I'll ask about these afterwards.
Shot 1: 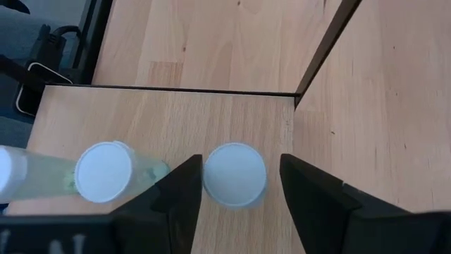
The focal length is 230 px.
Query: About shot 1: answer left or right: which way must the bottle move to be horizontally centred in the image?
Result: Right.
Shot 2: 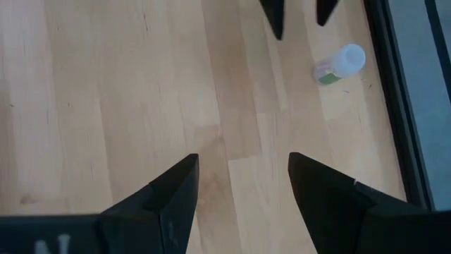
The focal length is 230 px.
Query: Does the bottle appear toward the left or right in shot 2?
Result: Right.
